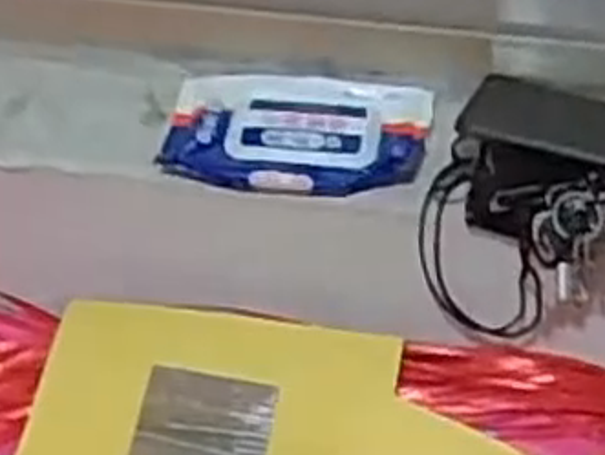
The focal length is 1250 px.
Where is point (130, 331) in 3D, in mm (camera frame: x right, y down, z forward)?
(-115, 70, 834)

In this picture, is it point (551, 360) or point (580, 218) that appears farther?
point (551, 360)

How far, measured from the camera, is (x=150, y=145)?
857 millimetres

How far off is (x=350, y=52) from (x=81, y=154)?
0.636 ft

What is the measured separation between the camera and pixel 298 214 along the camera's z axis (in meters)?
0.798

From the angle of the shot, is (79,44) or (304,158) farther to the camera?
(79,44)

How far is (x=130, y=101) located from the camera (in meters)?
0.899

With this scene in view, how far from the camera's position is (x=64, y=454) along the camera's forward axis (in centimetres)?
77.7

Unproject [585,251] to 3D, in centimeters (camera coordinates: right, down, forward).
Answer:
(16.2, 1.4, 70.7)

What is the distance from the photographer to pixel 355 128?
815mm

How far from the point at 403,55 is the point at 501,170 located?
0.401 ft

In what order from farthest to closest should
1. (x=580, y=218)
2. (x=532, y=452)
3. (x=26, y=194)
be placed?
1. (x=26, y=194)
2. (x=532, y=452)
3. (x=580, y=218)

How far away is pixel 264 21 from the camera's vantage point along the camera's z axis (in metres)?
0.852

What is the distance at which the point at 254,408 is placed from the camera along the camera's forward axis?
2.677 ft

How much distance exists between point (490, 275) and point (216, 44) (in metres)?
0.258

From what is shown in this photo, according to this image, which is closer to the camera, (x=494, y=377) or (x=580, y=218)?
(x=580, y=218)

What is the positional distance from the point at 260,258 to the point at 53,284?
0.178 metres

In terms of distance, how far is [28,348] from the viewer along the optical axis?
35.06 inches

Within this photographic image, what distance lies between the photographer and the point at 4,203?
882mm

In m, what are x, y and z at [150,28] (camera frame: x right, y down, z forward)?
(-0.106, -0.139, 0.887)

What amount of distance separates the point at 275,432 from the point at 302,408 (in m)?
0.024

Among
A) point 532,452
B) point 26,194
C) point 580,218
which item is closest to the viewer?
point 580,218

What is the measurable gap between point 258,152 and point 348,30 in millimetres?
105
